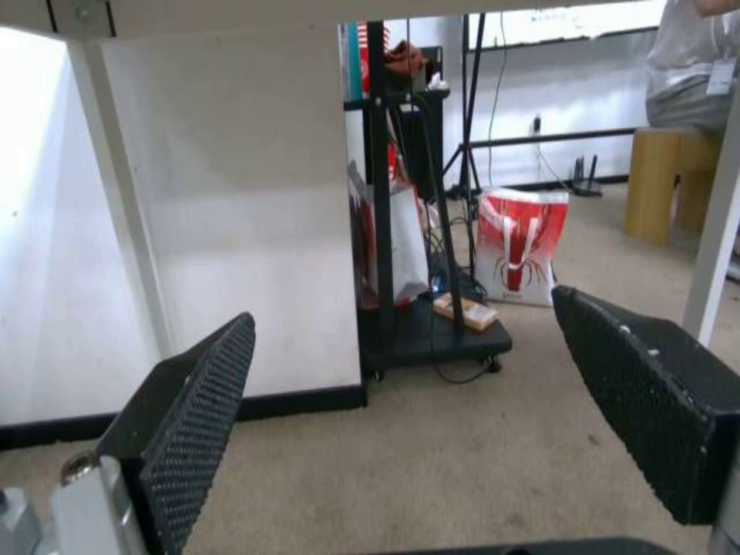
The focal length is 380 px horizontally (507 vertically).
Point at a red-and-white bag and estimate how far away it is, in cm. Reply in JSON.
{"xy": [520, 228], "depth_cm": 128.6}
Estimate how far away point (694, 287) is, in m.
0.86
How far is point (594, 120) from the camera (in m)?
2.84
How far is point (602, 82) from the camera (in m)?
2.77
